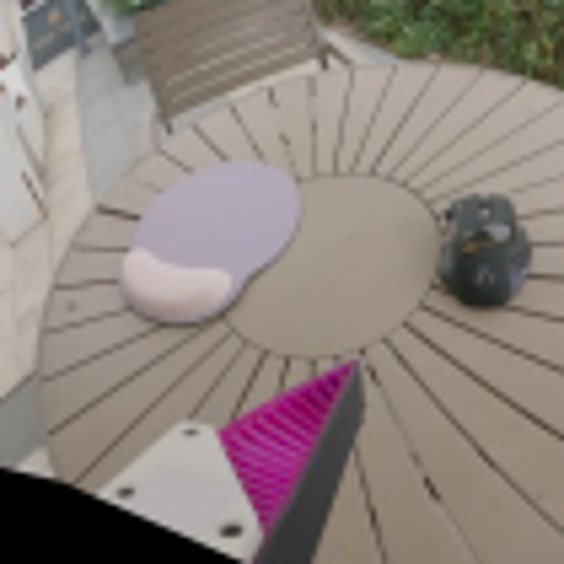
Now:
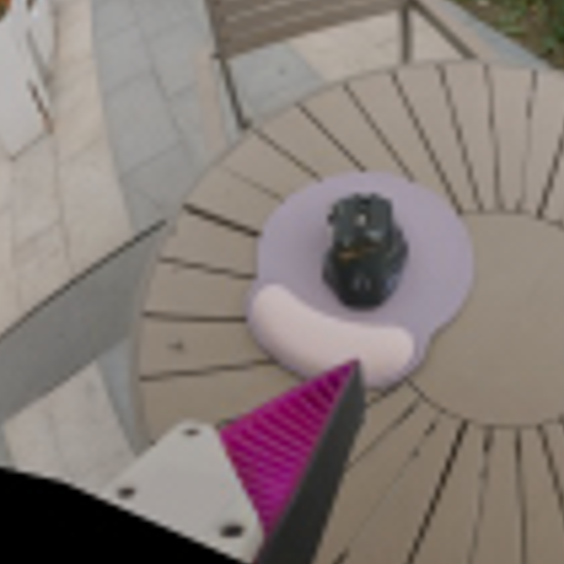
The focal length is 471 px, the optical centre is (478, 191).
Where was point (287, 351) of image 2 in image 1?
[140, 298]
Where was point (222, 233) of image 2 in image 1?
[118, 222]
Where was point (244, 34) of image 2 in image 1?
[182, 95]
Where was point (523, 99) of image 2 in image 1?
[379, 89]
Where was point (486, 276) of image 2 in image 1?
[309, 227]
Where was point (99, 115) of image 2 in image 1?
[88, 200]
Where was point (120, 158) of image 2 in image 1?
hidden
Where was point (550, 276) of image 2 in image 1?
[370, 221]
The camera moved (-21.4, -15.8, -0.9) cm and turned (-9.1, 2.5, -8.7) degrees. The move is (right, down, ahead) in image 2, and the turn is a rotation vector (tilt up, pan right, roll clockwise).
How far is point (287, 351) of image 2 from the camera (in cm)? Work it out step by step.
Match in image 1: (140, 298)
Lens distortion: too large to triangulate
Depth by eye ≈ 39.5 cm
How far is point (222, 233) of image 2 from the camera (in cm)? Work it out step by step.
Match in image 1: (118, 222)
Lens distortion: too large to triangulate
Depth by eye ≈ 47.6 cm
